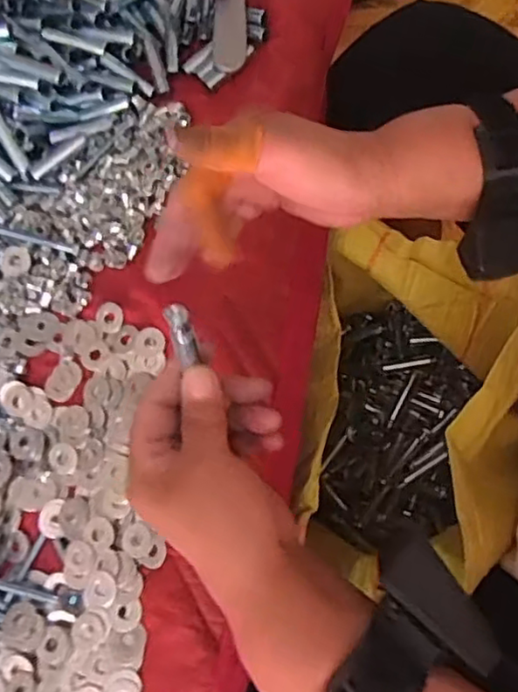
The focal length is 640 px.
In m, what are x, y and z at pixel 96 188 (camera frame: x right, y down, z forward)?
(-0.118, -0.122, 0.486)

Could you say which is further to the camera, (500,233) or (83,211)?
(83,211)

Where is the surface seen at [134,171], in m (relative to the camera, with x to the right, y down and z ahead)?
(-0.090, -0.134, 0.479)

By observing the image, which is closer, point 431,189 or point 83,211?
point 431,189

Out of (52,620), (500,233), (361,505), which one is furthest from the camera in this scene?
(361,505)

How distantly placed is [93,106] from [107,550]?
324 mm

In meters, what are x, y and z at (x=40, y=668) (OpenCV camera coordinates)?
(-0.131, 0.196, 0.442)

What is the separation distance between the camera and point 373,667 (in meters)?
0.306

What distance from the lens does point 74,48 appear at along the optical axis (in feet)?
1.614

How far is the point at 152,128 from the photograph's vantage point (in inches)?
19.24

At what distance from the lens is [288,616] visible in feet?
1.014

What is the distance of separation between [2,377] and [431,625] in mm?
331

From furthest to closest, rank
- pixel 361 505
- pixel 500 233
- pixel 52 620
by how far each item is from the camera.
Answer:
pixel 361 505 > pixel 52 620 > pixel 500 233

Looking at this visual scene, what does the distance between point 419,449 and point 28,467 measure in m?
0.321

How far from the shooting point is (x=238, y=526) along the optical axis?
0.320m

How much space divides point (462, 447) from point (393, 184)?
0.200m

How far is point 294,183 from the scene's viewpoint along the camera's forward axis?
1.068 ft

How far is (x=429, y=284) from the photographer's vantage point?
471 mm

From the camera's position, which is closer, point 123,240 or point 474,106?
point 474,106

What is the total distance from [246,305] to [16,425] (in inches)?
7.13

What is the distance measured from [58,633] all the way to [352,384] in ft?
1.047

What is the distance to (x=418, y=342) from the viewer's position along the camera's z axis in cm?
58.5

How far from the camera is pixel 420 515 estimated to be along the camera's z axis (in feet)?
1.950
